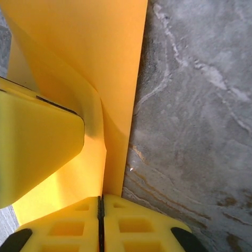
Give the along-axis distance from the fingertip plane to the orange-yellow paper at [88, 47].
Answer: 0.023 m
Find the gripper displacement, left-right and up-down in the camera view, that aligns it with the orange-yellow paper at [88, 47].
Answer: 0.006 m to the left and 0.065 m up
